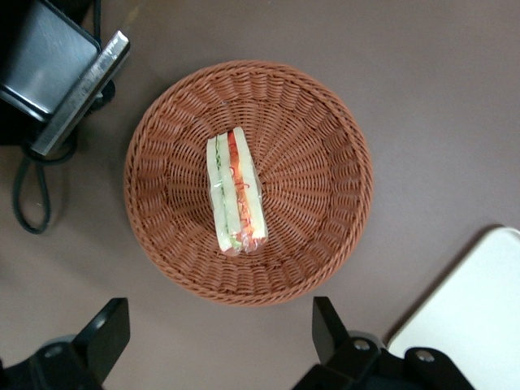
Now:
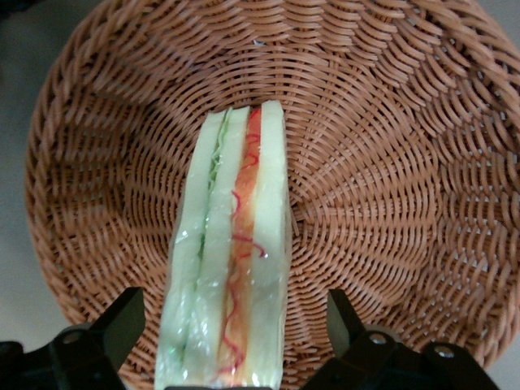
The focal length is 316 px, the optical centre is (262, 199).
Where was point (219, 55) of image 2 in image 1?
[206, 111]
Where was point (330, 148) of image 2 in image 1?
[269, 143]
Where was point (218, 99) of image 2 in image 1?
[210, 132]
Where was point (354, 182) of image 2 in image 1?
[284, 157]
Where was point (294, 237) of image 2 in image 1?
[262, 192]
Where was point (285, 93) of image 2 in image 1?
[242, 122]
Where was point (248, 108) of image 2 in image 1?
[226, 133]
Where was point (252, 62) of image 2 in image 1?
[223, 111]
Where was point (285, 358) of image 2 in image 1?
[275, 264]
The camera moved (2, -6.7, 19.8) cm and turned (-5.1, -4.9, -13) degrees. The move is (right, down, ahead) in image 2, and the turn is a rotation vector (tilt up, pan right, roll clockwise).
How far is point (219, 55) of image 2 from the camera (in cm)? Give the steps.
Match in image 1: (206, 111)
Lens distortion: small
Corrected for the turn = (206, 111) rotated by (5.1, 4.9, 13) degrees = (257, 73)
Disparity in x = 257 - 219 = 38 px
Pixels from centre = 257 - 262 = -5 px
Depth = (focal length * move right - pixels from centre * move ahead) / disparity = (316 * 2 - (-5) * 19.8) / 38 = (632 - (-99)) / 38 = 731 / 38 = 19.2 cm
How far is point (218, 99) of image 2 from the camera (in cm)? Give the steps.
Match in image 1: (210, 132)
Lens distortion: small
Corrected for the turn = (210, 132) rotated by (5.1, 4.9, 13) degrees = (256, 96)
Disparity in x = 256 - 218 = 38 px
Pixels from centre = 256 - 262 = -6 px
Depth = (focal length * move right - pixels from centre * move ahead) / disparity = (316 * 2 - (-6) * 19.8) / 38 = (632 - (-118.8)) / 38 = 750.8 / 38 = 19.8 cm
